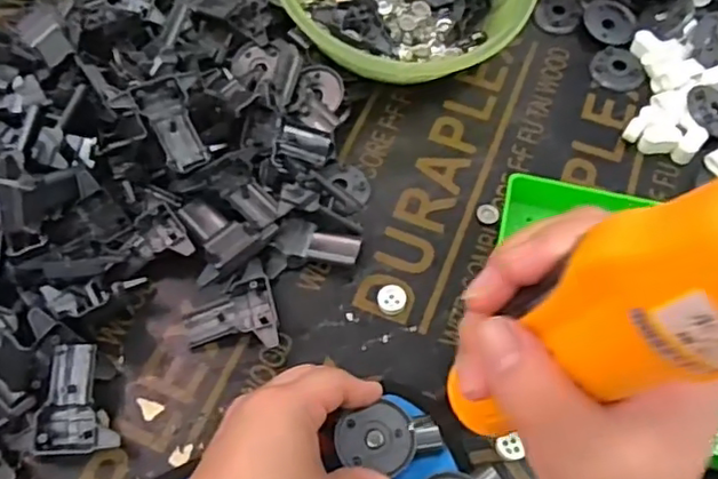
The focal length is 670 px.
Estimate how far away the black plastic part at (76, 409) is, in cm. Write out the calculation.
Opposite edges: (76, 343), (76, 455)
Real span ~ 6.4 cm
Span in pixels = 455 - 343 = 112 px
Distance from the camera = focal length * real span / span in pixels = 670 * 6.4 / 112 = 38.3 cm
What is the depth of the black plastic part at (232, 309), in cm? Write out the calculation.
Opposite edges: (183, 320), (278, 320)
Real span ~ 5.8 cm
Span in pixels = 278 - 183 = 95 px
Distance from the camera = focal length * real span / span in pixels = 670 * 5.8 / 95 = 40.9 cm
